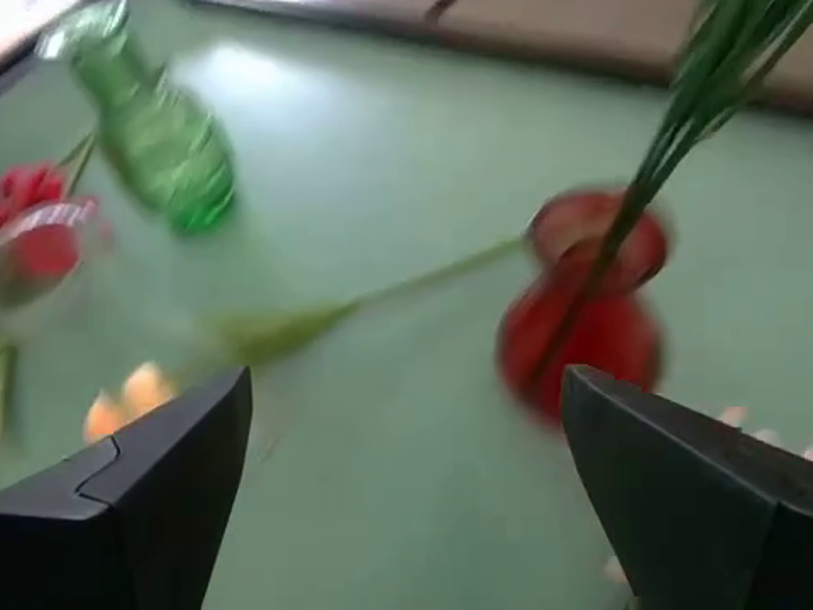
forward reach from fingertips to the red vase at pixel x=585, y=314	0.082 meters.
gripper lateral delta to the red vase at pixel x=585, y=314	0.064 meters right.
